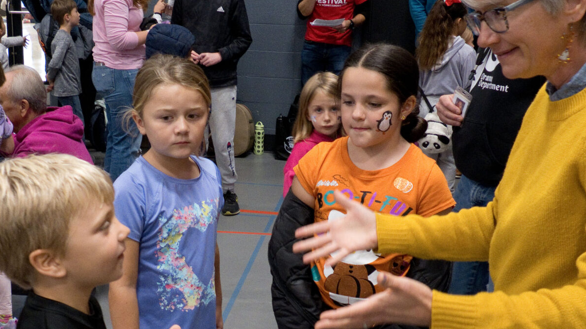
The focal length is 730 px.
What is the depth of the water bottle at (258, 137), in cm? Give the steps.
Opposite edges: (259, 121), (258, 154)
True span ≈ 33.7 cm
Apparent span = √((259 − 258)² + (154 − 121)²) = 33 px
Distance = focal length × true span / apparent span = 730 × 33.7 / 33 = 745.5 cm
